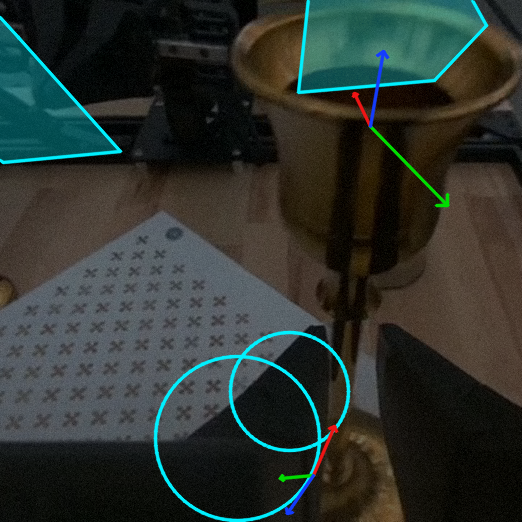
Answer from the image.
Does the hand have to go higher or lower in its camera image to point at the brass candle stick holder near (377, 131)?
up
